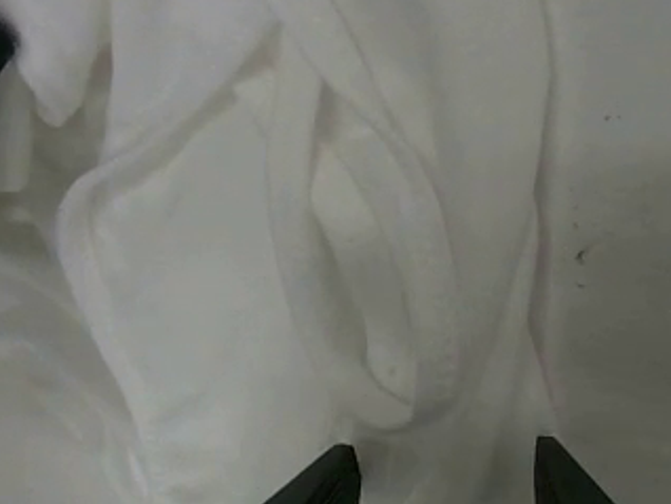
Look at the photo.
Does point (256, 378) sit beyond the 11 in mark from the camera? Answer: no
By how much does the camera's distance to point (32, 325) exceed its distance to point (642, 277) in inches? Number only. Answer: 3.6
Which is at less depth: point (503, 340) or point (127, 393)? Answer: point (503, 340)
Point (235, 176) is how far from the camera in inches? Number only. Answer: 6.8
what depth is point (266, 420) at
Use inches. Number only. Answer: 7.2
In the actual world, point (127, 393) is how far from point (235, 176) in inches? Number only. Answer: 2.5
